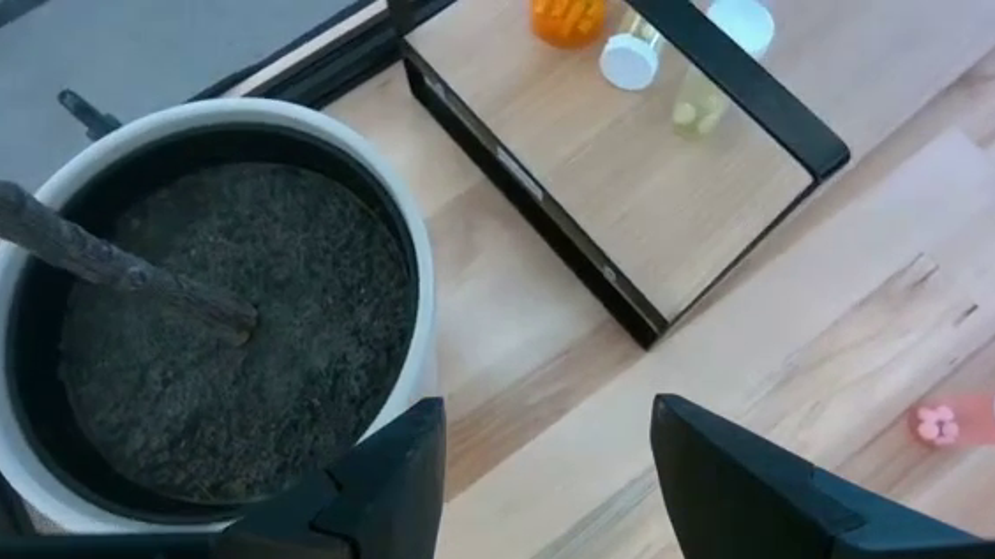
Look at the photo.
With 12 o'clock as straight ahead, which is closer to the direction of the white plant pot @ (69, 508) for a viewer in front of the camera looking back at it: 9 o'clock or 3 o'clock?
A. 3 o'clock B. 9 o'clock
A.
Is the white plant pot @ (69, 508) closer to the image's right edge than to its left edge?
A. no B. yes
A.
